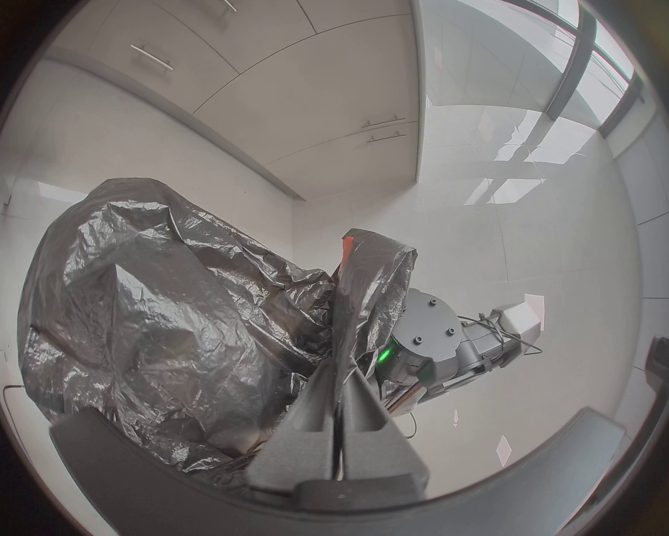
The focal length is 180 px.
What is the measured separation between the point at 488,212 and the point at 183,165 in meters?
1.338

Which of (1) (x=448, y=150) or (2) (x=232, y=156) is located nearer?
(2) (x=232, y=156)

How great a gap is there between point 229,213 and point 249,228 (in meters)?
0.125

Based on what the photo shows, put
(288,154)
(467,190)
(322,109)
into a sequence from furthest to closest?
(467,190), (288,154), (322,109)

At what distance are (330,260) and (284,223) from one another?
0.365 meters

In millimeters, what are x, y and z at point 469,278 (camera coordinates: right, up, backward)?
(650, -47, -749)

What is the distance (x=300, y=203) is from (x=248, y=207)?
1.362 feet

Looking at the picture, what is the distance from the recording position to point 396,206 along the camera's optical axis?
0.903 metres

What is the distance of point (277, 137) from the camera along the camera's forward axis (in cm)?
55.5

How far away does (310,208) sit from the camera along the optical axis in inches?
43.04

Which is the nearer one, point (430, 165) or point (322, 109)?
point (322, 109)

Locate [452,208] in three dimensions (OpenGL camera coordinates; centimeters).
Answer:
(60.0, 31.0, -79.5)

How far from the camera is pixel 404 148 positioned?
2.087 ft

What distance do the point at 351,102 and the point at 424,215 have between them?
62.9 cm

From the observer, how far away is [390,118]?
0.489 meters

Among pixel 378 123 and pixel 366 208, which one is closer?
pixel 378 123

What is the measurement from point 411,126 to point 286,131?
44.9 cm

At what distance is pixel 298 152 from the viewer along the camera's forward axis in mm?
656

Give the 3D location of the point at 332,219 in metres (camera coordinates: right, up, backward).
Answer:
(-0.014, 0.287, -1.034)

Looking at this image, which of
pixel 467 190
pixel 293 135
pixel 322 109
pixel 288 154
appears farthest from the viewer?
pixel 467 190

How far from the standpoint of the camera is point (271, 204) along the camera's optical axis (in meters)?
0.949

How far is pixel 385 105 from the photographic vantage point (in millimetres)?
436

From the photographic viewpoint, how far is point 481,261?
28.81 inches
